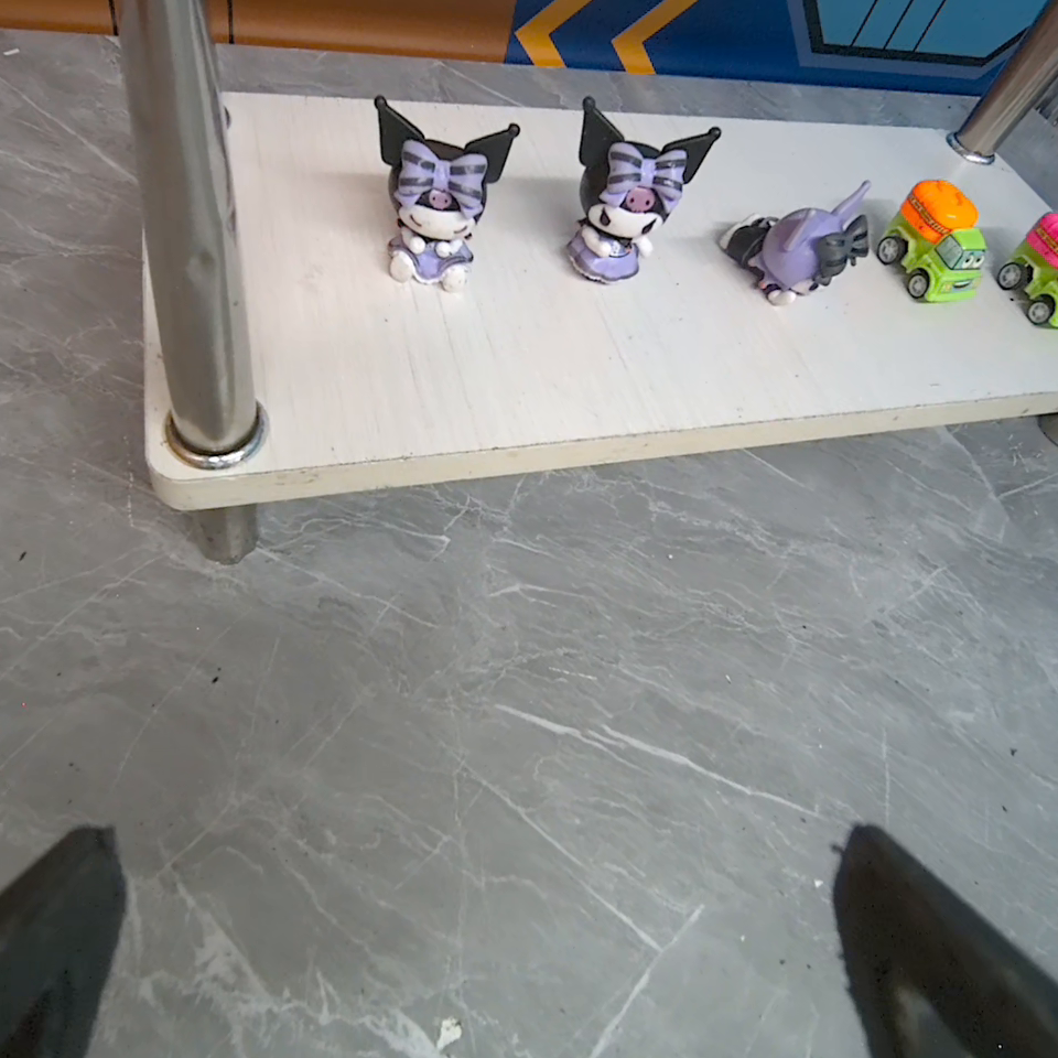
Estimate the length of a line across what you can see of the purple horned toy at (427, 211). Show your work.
True size ≈ 5.1 cm
Opposite edges: (414, 280), (442, 142)
Apparent size = √((442 − 414)² + (280 − 142)²) = 141 px
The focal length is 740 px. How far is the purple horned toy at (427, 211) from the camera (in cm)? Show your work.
Depth = focal length × true size / apparent size = 740 × 5.1 / 141 = 26.8 cm
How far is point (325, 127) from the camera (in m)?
0.338
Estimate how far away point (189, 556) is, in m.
0.279
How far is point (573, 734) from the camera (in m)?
0.272
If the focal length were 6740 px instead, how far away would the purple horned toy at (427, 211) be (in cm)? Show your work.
Depth = focal length × true size / apparent size = 6740 × 5.1 / 141 = 243.8 cm
